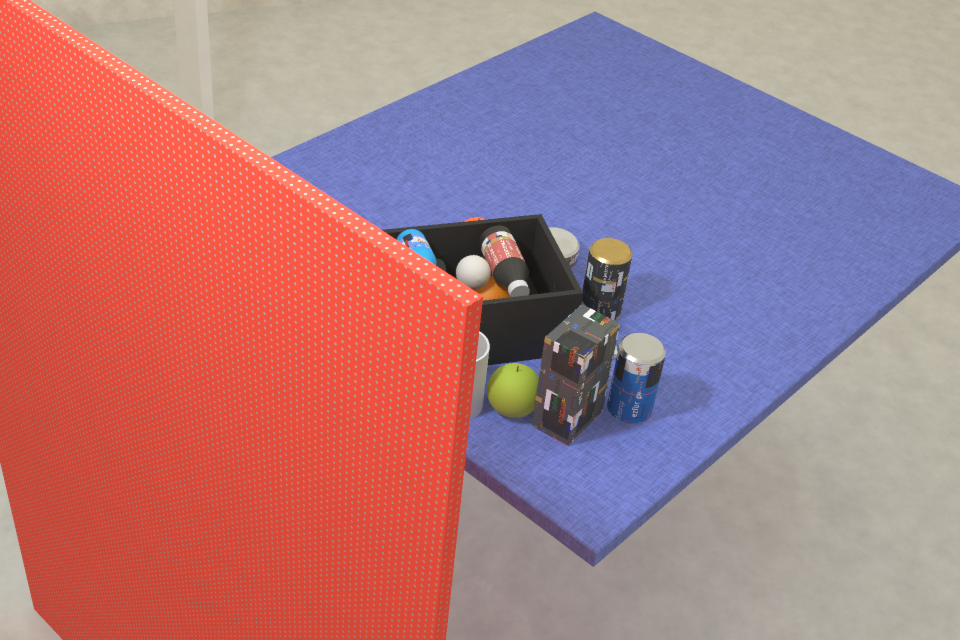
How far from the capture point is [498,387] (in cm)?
177.5

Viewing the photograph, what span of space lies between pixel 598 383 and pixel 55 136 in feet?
2.56

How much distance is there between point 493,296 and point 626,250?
0.22 metres

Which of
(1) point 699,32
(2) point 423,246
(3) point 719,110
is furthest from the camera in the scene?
(1) point 699,32

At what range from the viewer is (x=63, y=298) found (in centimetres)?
165.8

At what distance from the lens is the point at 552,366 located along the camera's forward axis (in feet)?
5.63

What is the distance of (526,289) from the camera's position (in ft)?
6.15

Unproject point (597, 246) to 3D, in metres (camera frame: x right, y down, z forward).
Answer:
(0.179, -0.112, 1.941)

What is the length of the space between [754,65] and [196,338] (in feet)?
10.80

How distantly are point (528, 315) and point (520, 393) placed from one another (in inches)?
5.46

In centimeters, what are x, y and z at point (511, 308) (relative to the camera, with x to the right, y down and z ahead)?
(4.5, -1.7, 183.4)

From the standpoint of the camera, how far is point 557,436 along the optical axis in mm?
1782

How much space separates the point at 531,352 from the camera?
1.90 m

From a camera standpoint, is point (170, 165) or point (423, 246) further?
point (423, 246)

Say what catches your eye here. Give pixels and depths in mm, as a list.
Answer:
- bottle (505, 260): 1892 mm

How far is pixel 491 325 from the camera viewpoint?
184.5 centimetres

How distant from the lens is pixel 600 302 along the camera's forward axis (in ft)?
6.44
